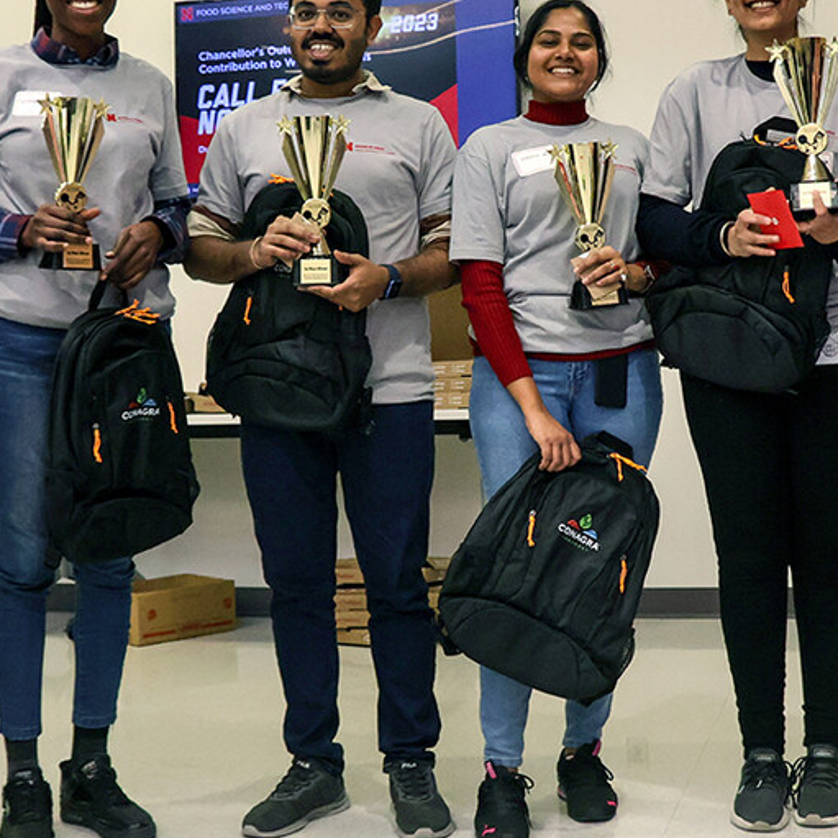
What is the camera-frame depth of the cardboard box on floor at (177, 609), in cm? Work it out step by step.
Edge pixels: (130, 613), (235, 603)
True size across the line of sight: about 36.2 cm
Apparent size = sqrt((235 - 130)^2 + (613 - 603)^2) = 105 px
Focal length: about 1480 px
Depth = focal length * true size / apparent size = 1480 * 36.2 / 105 = 510.2 cm
